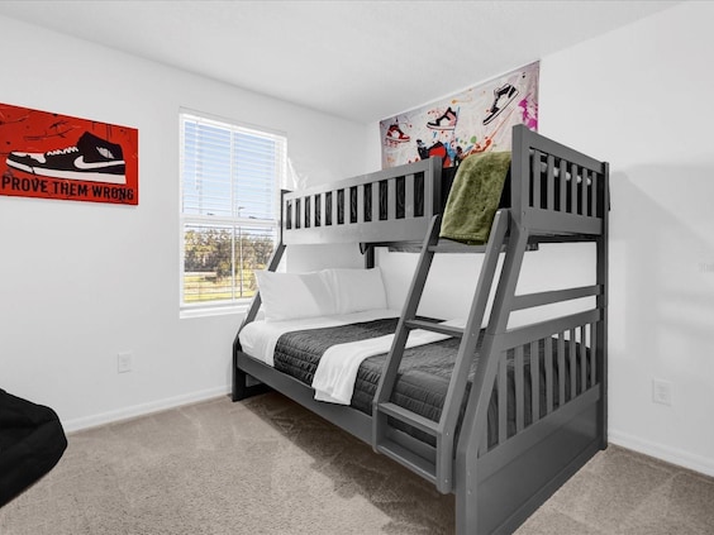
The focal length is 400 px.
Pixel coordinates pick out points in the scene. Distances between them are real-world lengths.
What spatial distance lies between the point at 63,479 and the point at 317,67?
277 cm

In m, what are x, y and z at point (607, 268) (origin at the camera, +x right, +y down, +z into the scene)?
(1.38, 0.01, 2.30)

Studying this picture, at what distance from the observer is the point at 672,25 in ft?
7.12

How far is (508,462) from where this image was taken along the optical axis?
161 centimetres

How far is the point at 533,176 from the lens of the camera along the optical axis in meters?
1.68

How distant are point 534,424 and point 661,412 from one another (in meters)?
1.01

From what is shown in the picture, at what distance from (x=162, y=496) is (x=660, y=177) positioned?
9.68ft

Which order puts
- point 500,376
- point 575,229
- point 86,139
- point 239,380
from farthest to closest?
point 239,380 > point 86,139 > point 575,229 > point 500,376

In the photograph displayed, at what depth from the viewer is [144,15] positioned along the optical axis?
2148mm

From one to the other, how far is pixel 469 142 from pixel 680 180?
4.38 feet

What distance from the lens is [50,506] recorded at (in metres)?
1.68

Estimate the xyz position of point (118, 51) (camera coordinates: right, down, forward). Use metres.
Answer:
(-1.51, -1.37, 2.50)

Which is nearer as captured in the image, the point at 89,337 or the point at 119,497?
the point at 119,497

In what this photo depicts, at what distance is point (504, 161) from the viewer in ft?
5.55

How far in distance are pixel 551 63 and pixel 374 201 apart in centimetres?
150

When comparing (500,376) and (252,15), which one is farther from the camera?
(252,15)

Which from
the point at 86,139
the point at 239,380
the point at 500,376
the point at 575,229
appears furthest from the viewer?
the point at 239,380

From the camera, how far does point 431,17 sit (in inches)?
87.2

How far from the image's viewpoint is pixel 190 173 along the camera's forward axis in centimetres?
291

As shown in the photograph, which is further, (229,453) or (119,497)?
(229,453)

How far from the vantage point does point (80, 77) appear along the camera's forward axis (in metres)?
2.37

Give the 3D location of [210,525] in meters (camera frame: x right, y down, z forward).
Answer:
(-0.59, 1.03, 1.60)

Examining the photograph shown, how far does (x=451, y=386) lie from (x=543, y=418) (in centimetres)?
64
